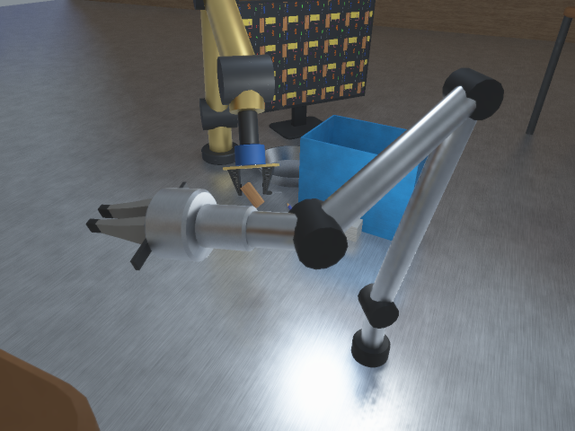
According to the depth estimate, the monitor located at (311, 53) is 1.599 m from the camera.
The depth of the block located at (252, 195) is 0.970 m.
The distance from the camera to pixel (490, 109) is 0.539 m.
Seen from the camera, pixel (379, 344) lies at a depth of 0.758 m.
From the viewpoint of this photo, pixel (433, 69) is 2.590 m away.
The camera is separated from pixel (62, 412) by 0.193 m.
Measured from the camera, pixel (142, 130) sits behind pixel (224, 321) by 0.840 m.
